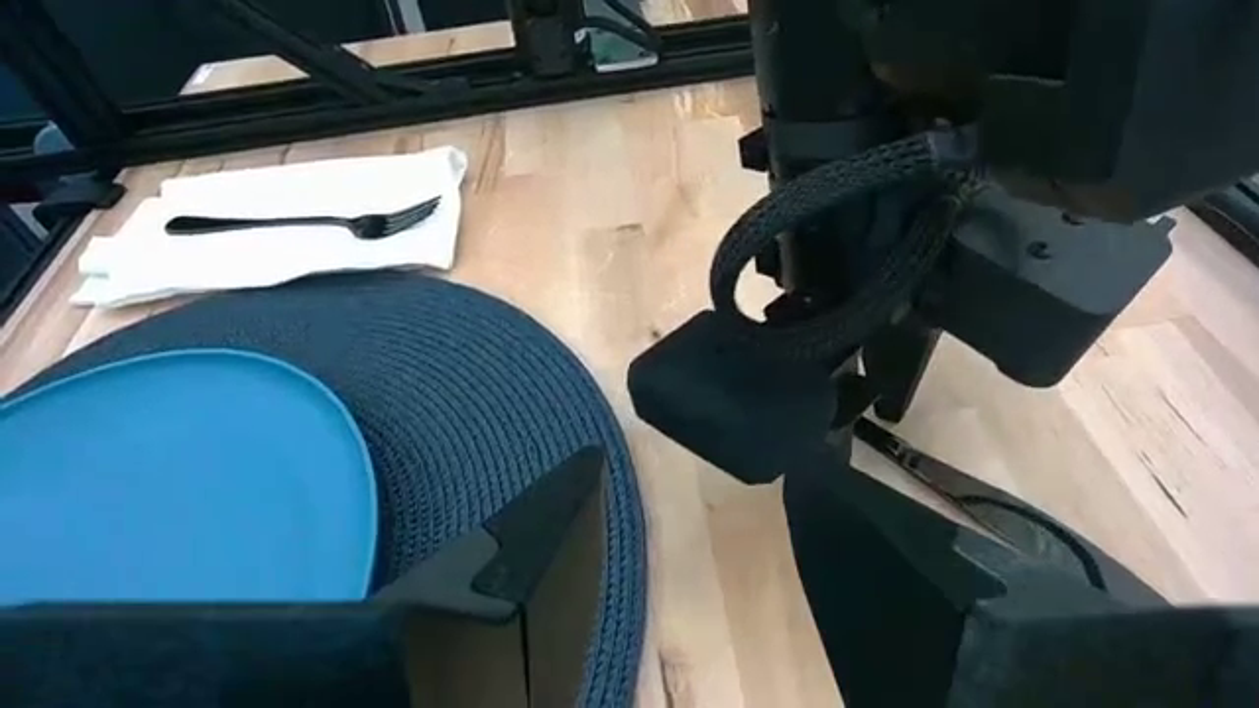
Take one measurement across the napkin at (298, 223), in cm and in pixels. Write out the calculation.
Physical span ≈ 26.1 cm
Edges: (85, 248), (458, 206)
Span in the image = sqrt((458 - 85)^2 + (248 - 206)^2) = 375 px
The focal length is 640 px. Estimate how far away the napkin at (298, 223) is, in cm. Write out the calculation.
Depth = focal length * physical span / span in the image = 640 * 26.1 / 375 = 44.5 cm
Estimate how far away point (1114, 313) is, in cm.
16.0
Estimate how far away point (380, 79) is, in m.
0.505
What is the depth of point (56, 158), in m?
0.501
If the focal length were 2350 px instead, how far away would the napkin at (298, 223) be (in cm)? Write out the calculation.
Depth = focal length * physical span / span in the image = 2350 * 26.1 / 375 = 163.6 cm
